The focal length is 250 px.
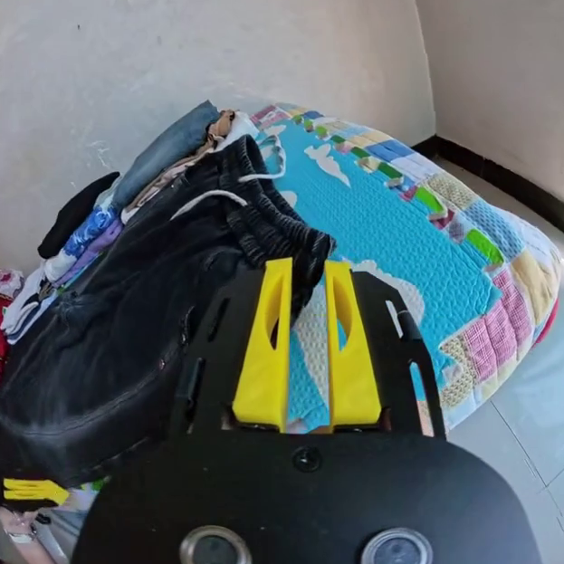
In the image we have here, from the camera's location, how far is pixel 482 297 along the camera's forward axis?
0.217 m

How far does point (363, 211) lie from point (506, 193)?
1.604m

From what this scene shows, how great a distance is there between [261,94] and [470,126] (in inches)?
51.96

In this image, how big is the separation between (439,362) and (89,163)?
1.561 metres

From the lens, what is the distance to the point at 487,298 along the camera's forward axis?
0.215m

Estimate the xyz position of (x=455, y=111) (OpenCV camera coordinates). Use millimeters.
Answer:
(1118, -1109, 1168)

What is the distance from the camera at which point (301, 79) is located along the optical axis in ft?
3.454

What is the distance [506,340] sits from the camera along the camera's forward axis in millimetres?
211

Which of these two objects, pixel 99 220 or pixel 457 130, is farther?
pixel 457 130

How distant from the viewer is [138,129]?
1.002 m

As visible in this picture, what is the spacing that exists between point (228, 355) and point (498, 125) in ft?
5.763

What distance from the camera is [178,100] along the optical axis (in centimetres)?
97.2

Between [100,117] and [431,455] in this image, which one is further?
[100,117]

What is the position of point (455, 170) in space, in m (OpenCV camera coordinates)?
(1.241, -0.795, 1.437)

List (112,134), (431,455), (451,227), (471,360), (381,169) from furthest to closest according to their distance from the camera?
(112,134) > (381,169) > (451,227) > (471,360) > (431,455)

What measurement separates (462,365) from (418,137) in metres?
1.884

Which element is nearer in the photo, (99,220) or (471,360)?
(471,360)

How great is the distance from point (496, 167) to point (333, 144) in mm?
1437

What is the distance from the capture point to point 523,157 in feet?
2.903

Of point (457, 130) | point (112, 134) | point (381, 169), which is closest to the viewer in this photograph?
point (381, 169)

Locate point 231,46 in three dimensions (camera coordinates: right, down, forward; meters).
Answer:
(-0.270, -1.076, 0.859)

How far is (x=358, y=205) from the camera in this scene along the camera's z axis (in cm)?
36.4

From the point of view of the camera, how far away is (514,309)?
0.699ft
